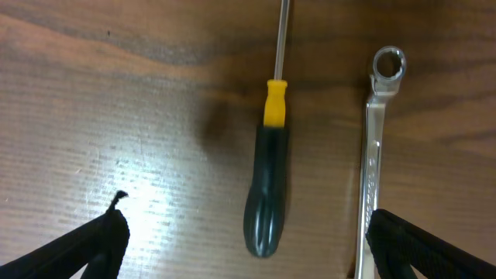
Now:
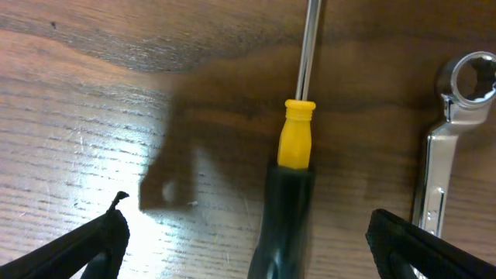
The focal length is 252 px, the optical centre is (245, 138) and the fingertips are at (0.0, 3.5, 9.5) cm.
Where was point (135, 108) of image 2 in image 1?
[163, 90]
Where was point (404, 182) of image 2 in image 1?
[353, 139]
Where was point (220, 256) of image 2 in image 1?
[224, 201]
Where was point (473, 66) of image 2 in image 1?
[390, 57]
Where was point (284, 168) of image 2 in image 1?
[267, 127]
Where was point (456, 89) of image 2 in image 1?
[376, 70]
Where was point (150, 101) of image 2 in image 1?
[174, 85]
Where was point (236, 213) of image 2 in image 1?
[235, 166]
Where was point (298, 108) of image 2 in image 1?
[275, 85]
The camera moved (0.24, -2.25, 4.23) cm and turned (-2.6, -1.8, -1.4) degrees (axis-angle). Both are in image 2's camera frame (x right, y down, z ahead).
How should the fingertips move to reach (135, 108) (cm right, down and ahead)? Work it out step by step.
In image 1: (163, 90)
Lens distortion: small
Without the rotation = (163, 90) rotated by (2.6, 1.8, 1.4) degrees = (172, 77)
Parallax in x = 172 − 135 = 37 px
Pixels from centre = 172 − 245 = -73 px
Depth = (focal length × move right − pixels from centre × move ahead) ÷ parallax = (252 × 0.24 − (-73) × 4.23) ÷ 37 = (60.48 − (-308.79)) ÷ 37 = 369.27 ÷ 37 = 10.0 cm
Right of the camera = (x − centre x) × depth ÷ focal length = (135 − 245) × 10.0 ÷ 252 = -4.4 cm
Down from the camera = (y − centre y) × depth ÷ focal length = (108 − 138) × 10.0 ÷ 252 = -1.2 cm
From the fingertips = (right, down, depth) − fingertips = (-4.4, -1.2, 10.0) − (0.0, 3.5, 9.5) = (-4.4, -4.7, 0.5) cm
If I closed now, would that point be between the fingertips? no
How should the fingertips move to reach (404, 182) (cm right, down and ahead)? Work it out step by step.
In image 1: (353, 139)
Lens distortion: small
Without the rotation = (353, 139) rotated by (2.6, 1.8, 1.4) degrees = (363, 130)
Parallax in y = 130 − 182 = -52 px
Pixels from centre = 130 − 138 = -8 px
Depth = (focal length × move down − pixels from centre × move ahead) ÷ parallax = (252 × (-2.25) − (-8) × 4.23) ÷ (-52) = (-567 − (-33.84)) ÷ (-52) = -533.16 ÷ (-52) = 10.3 cm
Right of the camera = (x − centre x) × depth ÷ focal length = (404 − 245) × 10.3 ÷ 252 = 6.5 cm
Down from the camera = (y − centre y) × depth ÷ focal length = (182 − 138) × 10.3 ÷ 252 = 1.8 cm
From the fingertips = (right, down, depth) − fingertips = (6.5, 1.8, 10.3) − (0.0, 3.5, 9.5) = (6.5, -1.7, 0.8) cm
If I closed now, would that point be between the fingertips? no
